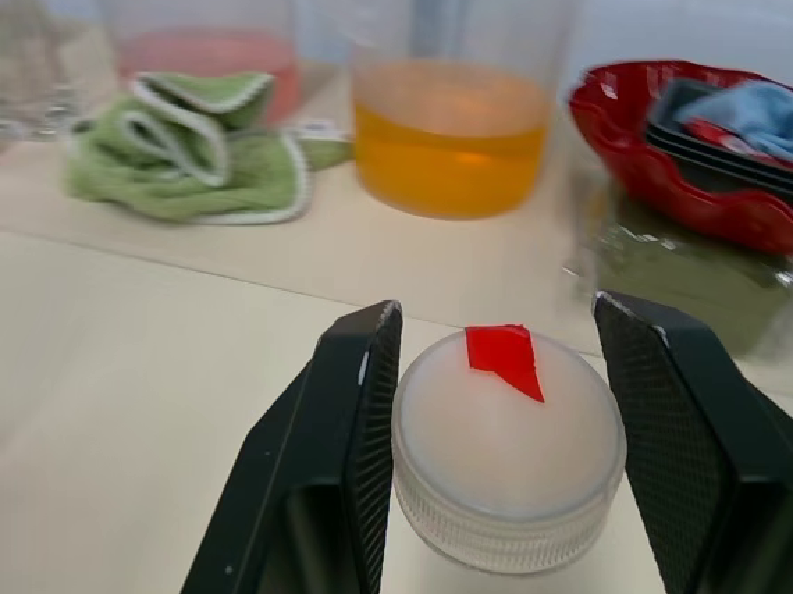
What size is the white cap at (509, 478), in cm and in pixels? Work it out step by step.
Physical size ≈ 3.6 cm
Opposite edges: (509, 326), (509, 573)
Size in pixels = 573 − 326 = 247 px
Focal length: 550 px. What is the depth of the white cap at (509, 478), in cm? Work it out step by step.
Distance from the camera = focal length × physical size / size in pixels = 550 × 3.6 / 247 = 8.0 cm
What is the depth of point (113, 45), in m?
0.435
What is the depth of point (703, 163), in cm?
33.0
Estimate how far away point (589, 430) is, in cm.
7.7
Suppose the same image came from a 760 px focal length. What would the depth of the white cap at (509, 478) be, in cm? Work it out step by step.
Distance from the camera = focal length × physical size / size in pixels = 760 × 3.6 / 247 = 11.1 cm
